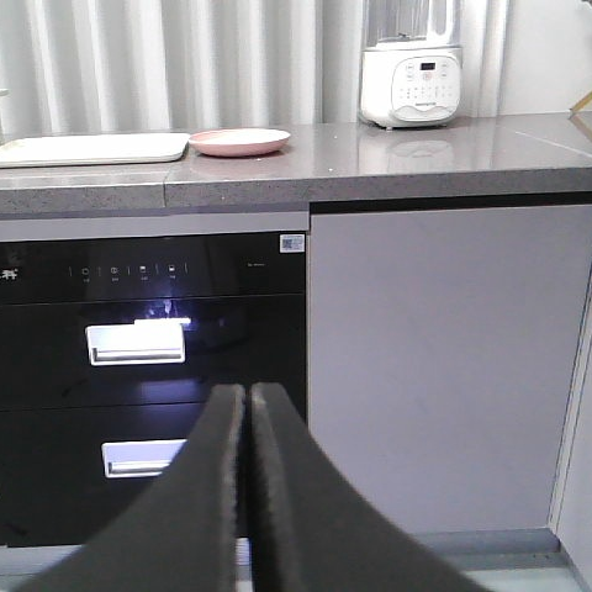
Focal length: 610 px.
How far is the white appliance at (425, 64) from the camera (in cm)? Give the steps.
Actual size ≈ 20.6 cm
Edges: (363, 64), (460, 64)
Apparent size = 460 - 363 = 97 px
Depth = focal length · actual size / apparent size = 610 · 20.6 / 97 = 129.5 cm
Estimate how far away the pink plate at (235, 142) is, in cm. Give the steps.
Actual size ≈ 17.7 cm
Edges: (189, 142), (285, 142)
Apparent size = 285 - 189 = 96 px
Depth = focal length · actual size / apparent size = 610 · 17.7 / 96 = 112.5 cm
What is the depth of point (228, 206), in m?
0.955
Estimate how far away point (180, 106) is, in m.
1.537
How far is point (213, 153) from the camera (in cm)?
110.4
